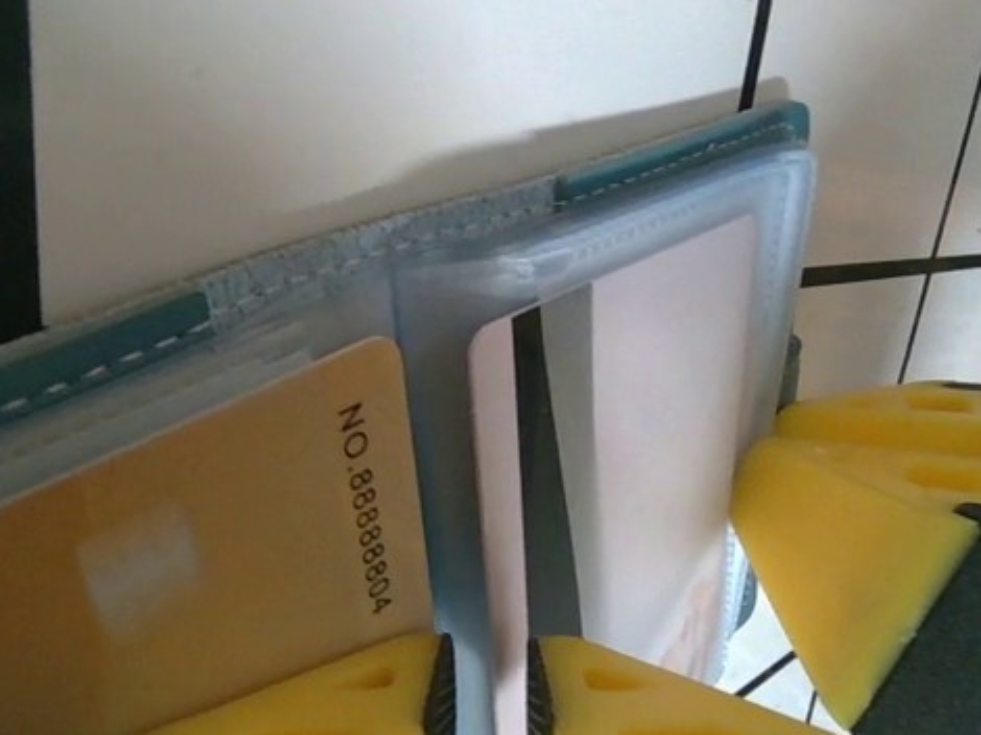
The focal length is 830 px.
Input: Which direction, right or left, would the yellow-orange card at (130,598) need to go to end up on the other side of the greyish card at (652,410) as seen by the camera?
Output: right
Input: If the arm picks up objects in order from the left of the image to the right, which does it grab first, the yellow-orange card at (130,598) or the greyish card at (652,410)?
Output: the yellow-orange card
Input: Sliding the card holder at (673,159) straight sideways out of the frame, which way is the longer trip, right or left?
Output: left
Input: Which way should a virtual pan shift the view, left or right, so that the card holder at (673,159) drifts toward the centre?
Output: right
